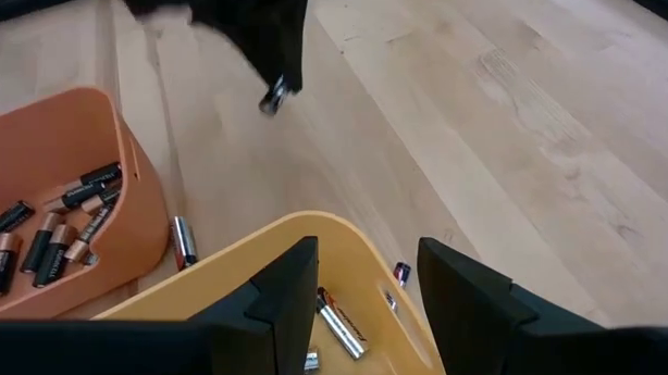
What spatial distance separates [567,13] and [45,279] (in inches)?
21.01

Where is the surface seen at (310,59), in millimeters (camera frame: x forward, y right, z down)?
(374, -25, -136)

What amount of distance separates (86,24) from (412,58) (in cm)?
43.1

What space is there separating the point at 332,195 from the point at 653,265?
0.729 feet

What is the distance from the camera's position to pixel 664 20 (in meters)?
0.342

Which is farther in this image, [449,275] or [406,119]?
[406,119]

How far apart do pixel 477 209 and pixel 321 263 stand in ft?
0.416

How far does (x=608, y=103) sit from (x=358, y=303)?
27.6cm

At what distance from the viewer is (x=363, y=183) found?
28.5 centimetres

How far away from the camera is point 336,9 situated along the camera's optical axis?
0.416m

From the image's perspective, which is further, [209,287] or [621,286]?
[621,286]

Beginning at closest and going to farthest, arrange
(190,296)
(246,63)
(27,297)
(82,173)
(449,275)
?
(449,275) < (190,296) < (27,297) < (82,173) < (246,63)

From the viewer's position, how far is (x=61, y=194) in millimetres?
303

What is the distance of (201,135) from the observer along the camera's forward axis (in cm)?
33.4

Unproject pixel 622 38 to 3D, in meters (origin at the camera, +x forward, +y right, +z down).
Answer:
(0.336, 0.281, -0.145)

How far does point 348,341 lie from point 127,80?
1.191 feet

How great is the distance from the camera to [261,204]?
28.5 cm

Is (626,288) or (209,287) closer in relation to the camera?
(209,287)

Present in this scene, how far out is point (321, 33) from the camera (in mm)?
395

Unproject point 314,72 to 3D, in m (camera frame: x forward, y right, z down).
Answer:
(0.361, -0.019, -0.118)

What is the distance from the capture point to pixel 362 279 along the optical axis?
20.0 cm

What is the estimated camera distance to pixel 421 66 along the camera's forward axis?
348mm

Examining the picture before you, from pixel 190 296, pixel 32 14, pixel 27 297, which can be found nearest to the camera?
pixel 190 296
